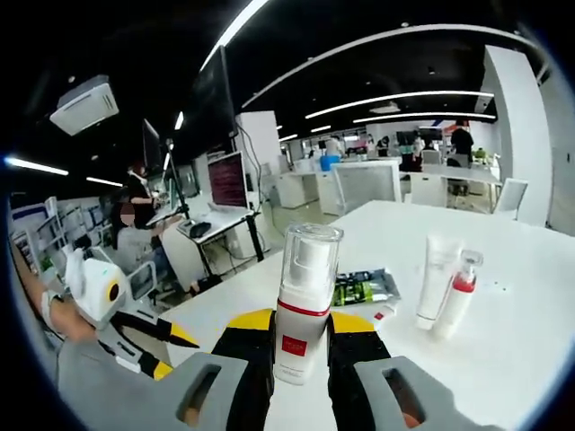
[INFO] the spot at pixel (413, 138) distance from lens: 4.26 m.
[INFO] nearer to lens (the spot at pixel (383, 132) / the spot at pixel (347, 329)): The spot at pixel (347, 329).
[INFO] farther target (the spot at pixel (256, 136), the spot at pixel (183, 277)): The spot at pixel (256, 136).
